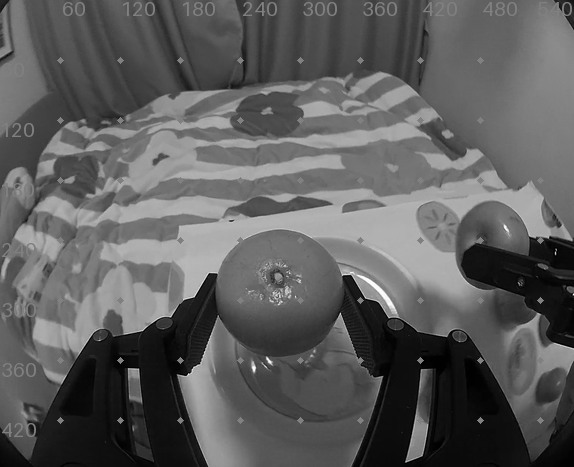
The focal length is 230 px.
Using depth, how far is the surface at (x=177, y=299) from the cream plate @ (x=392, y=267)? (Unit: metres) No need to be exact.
0.22 m
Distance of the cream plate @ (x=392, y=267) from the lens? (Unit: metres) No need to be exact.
0.21 m
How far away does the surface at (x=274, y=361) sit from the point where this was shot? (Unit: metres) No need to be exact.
0.19 m
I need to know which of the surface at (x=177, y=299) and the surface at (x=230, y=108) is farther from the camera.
The surface at (x=230, y=108)
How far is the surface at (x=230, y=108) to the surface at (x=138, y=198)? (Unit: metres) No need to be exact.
0.49 m
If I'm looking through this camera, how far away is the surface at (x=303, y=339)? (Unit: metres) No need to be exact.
0.09 m
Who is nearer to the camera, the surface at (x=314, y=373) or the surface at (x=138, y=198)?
The surface at (x=314, y=373)
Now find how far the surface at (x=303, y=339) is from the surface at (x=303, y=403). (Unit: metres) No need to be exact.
0.13 m
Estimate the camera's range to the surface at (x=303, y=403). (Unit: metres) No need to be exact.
0.16 m
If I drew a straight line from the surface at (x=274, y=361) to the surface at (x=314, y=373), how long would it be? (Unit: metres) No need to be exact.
0.04 m
